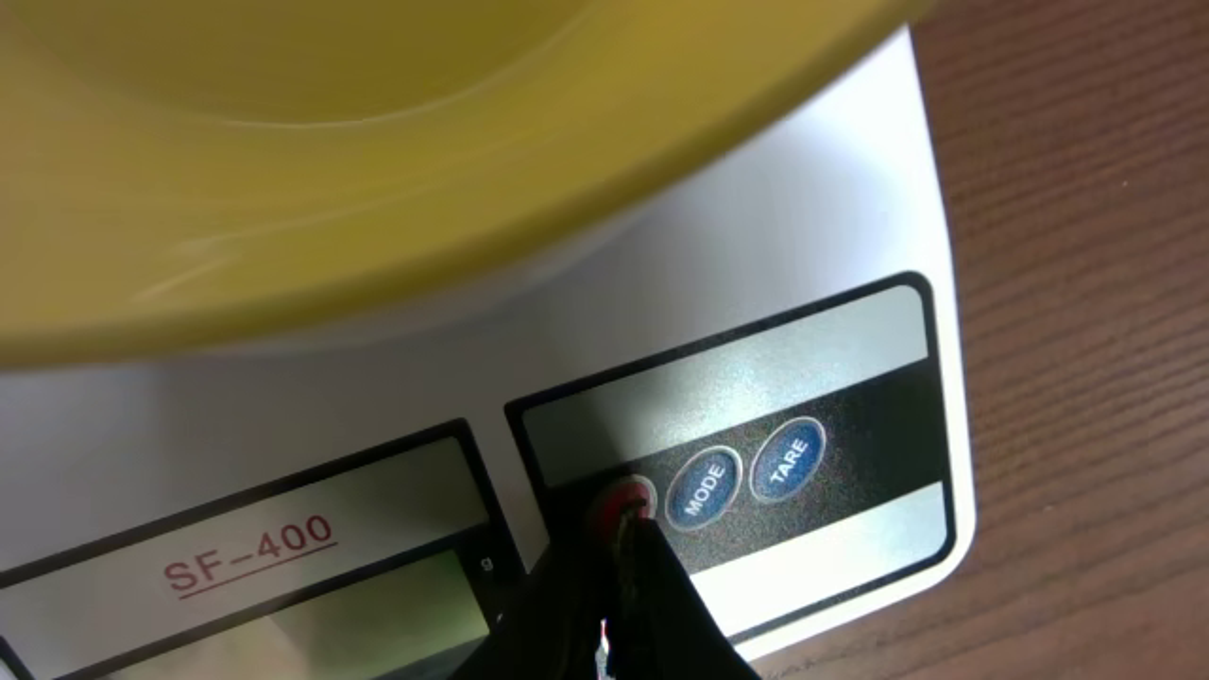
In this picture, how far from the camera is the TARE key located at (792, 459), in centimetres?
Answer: 9.8 centimetres
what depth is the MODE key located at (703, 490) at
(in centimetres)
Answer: 9.7 centimetres
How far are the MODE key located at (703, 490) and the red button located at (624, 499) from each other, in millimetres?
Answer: 13 millimetres
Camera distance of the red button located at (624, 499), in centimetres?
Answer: 9.4 centimetres
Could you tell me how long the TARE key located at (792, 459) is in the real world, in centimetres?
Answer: 1.6 centimetres
